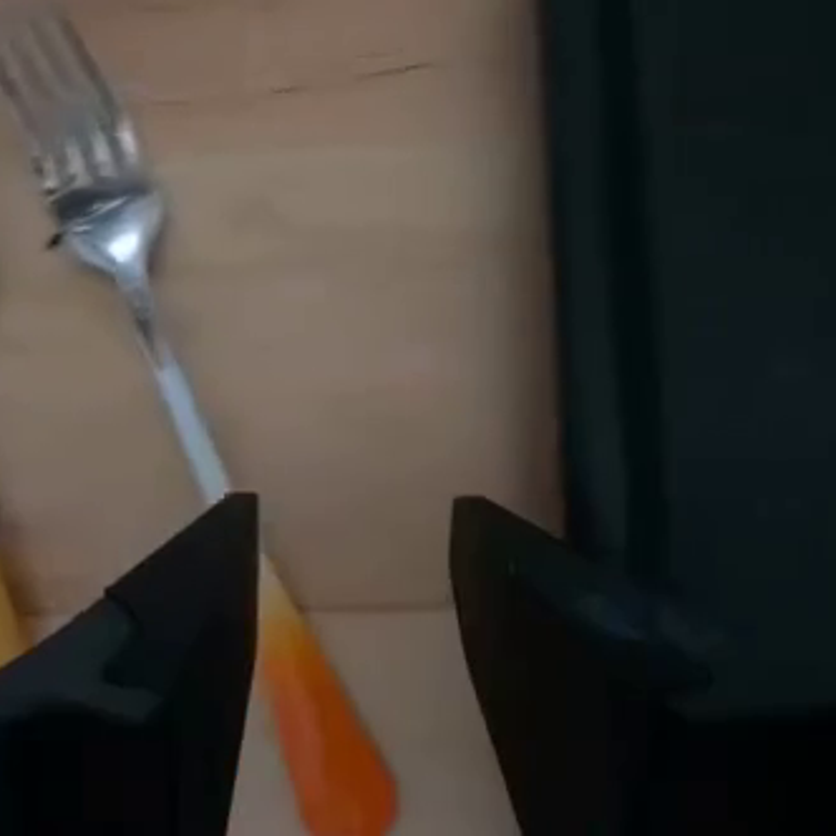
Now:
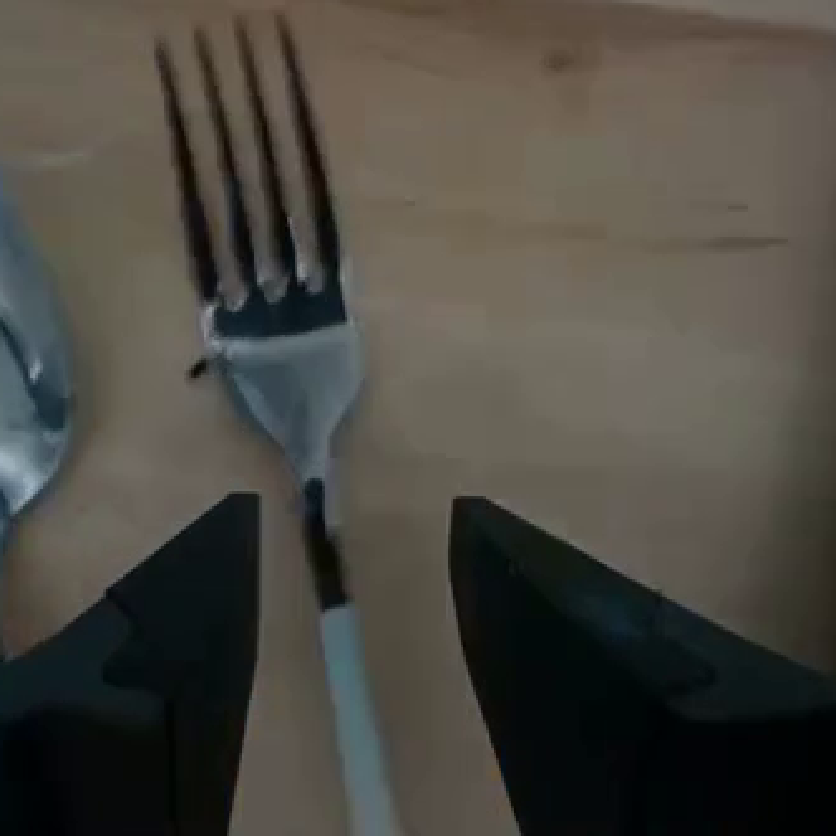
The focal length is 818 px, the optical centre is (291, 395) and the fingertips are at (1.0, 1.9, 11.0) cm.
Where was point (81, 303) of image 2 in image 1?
out of view
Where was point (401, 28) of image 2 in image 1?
out of view
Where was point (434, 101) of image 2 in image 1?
[176, 32]
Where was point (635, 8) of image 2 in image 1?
out of view
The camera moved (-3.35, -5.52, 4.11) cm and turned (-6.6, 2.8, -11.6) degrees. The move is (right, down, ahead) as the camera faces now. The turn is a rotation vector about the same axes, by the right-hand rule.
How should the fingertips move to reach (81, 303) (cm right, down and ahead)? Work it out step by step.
In image 1: out of view, so can't triangulate
Depth ≈ 11.4 cm
Right of the camera = (x − centre x) × depth / focal length = (81 − 291) × 11.4 / 818 = -2.9 cm
Down from the camera = (y − centre y) × depth / focal length = (303 − 395) × 11.4 / 818 = -1.3 cm
Offset = (right, down, depth) − fingertips = (-2.9, -1.3, 11.4) − (1.0, 1.9, 11.0) = (-3.9, -3.2, 0.4) cm
Between the fingers? no
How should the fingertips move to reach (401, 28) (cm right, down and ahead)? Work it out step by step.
In image 1: out of view, so can't triangulate
Depth ≈ 11.2 cm
Right of the camera = (x − centre x) × depth / focal length = (401 − 291) × 11.2 / 818 = 1.5 cm
Down from the camera = (y − centre y) × depth / focal length = (28 − 395) × 11.2 / 818 = -5.0 cm
Offset = (right, down, depth) − fingertips = (1.5, -5.0, 11.2) − (1.0, 1.9, 11.0) = (0.5, -6.9, 0.2) cm
Between the fingers? no
